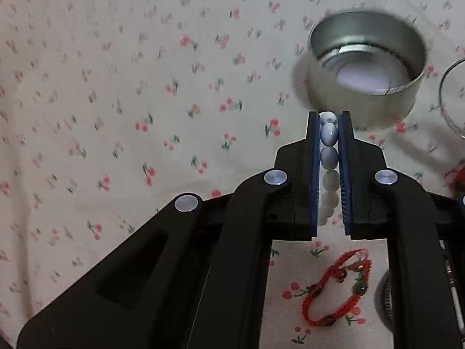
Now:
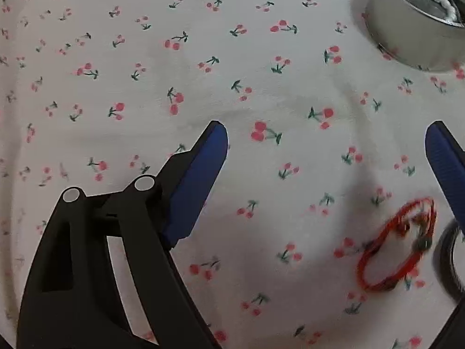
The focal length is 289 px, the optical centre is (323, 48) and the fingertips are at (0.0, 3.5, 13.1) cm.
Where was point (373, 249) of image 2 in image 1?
[315, 291]
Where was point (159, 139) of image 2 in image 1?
[140, 206]
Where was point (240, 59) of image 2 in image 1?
[196, 138]
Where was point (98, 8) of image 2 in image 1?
[79, 92]
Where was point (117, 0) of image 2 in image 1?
[94, 86]
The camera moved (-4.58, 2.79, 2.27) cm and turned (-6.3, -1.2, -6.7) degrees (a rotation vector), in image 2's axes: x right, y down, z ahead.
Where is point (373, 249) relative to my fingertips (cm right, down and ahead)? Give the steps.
Same point in image 1: (315, 291)
Lens distortion: too large to triangulate
Estimated depth ≈ 12.6 cm
Right of the camera ≈ 2.7 cm
Down from the camera ≈ 10.8 cm
From the fingertips = (right, down, depth) - fingertips = (2.7, 10.8, 12.6) - (0.0, 3.5, 13.1) = (2.7, 7.3, -0.5) cm
Is that point where the fingertips would close? no
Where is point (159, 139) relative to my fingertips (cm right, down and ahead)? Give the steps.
Same point in image 1: (140, 206)
Lens distortion: too large to triangulate
Estimated depth ≈ 15.2 cm
Right of the camera ≈ -10.2 cm
Down from the camera ≈ 5.6 cm
From the fingertips = (right, down, depth) - fingertips = (-10.2, 5.6, 15.2) - (0.0, 3.5, 13.1) = (-10.2, 2.1, 2.1) cm
Is that point where the fingertips would close? no
